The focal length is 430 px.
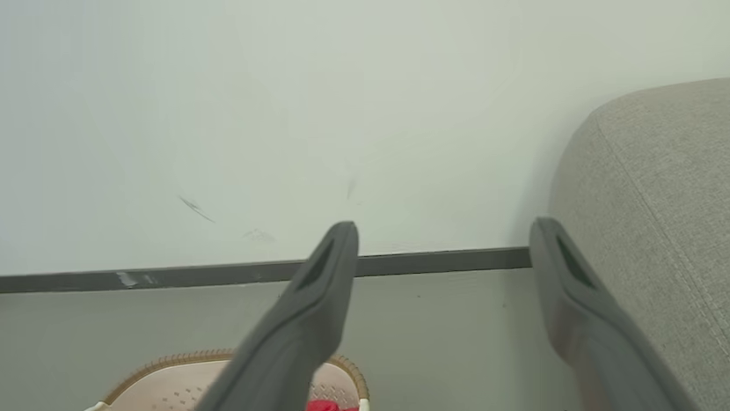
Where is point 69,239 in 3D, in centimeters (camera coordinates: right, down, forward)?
(-50.6, 6.0, 80.5)

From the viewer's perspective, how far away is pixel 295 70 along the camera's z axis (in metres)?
0.55

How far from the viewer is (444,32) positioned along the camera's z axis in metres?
0.49

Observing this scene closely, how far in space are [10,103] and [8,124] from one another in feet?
0.13

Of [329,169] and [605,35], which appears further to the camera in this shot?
[329,169]

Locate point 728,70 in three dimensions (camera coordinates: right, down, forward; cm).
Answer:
(41.6, -15.6, 45.0)

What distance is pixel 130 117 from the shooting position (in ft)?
2.07

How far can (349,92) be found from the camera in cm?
55.4

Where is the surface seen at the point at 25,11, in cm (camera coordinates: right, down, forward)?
(-40.3, -23.0, 55.9)

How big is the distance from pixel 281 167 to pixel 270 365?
58.8 centimetres

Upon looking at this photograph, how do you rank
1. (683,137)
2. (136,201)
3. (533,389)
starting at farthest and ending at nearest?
(136,201), (533,389), (683,137)

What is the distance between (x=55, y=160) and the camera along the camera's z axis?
0.70m

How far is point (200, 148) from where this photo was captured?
2.114ft

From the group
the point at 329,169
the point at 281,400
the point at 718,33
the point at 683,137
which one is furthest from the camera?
the point at 329,169

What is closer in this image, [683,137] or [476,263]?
[683,137]

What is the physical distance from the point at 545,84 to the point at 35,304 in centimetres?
96.4

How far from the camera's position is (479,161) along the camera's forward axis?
1.918 feet

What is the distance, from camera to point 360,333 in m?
0.67

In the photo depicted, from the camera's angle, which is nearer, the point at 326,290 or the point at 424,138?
the point at 326,290

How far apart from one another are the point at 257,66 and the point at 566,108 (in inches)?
15.12

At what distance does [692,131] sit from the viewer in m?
0.32

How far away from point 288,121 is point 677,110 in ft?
1.46

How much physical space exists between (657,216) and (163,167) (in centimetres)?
63.9
